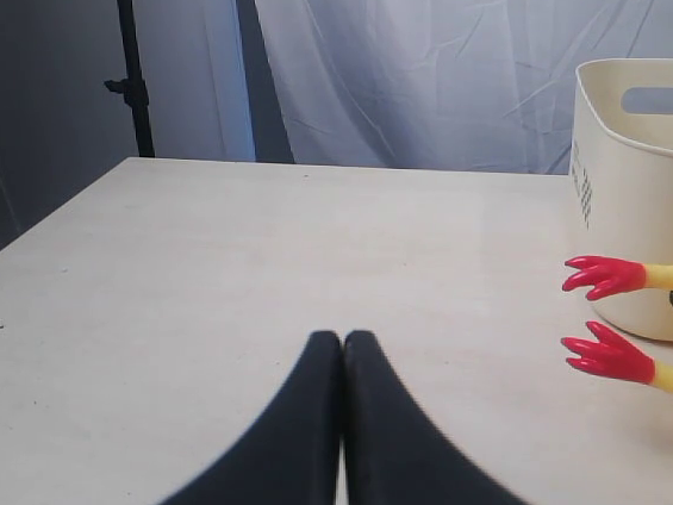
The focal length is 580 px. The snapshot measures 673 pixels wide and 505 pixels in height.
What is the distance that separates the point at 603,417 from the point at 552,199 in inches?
11.75

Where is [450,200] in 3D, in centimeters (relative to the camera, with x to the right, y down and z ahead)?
(12.1, -5.5, 61.7)

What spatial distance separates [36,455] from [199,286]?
17.9 cm

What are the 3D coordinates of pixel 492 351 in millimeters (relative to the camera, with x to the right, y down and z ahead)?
(109, 69, 416)

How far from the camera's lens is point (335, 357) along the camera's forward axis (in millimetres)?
103

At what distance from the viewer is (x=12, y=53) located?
1198mm

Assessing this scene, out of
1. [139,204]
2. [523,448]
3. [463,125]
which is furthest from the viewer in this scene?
[463,125]

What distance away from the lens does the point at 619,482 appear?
1.069 feet

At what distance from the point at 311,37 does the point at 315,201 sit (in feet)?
1.23

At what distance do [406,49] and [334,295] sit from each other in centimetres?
47.1

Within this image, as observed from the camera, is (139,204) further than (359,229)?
Yes

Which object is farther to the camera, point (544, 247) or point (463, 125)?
point (463, 125)

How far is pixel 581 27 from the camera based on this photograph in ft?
2.32

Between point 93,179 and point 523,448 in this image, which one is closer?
point 523,448

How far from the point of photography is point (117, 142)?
1.22 m

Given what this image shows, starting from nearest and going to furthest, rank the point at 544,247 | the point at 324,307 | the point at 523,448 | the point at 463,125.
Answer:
the point at 523,448
the point at 324,307
the point at 544,247
the point at 463,125

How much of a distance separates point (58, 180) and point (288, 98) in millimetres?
674

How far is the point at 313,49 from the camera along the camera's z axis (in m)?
0.89

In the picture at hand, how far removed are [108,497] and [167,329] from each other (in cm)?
14.2

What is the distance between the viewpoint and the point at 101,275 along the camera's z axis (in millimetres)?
518

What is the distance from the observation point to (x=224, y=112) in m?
1.08

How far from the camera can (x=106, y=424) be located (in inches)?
14.67

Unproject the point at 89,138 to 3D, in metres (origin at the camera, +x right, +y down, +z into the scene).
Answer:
(-0.525, -0.243, 1.245)
